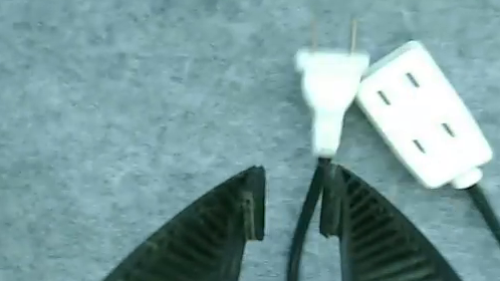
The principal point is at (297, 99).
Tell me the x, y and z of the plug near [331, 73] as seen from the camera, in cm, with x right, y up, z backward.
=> (1.3, 1.0, -17.5)
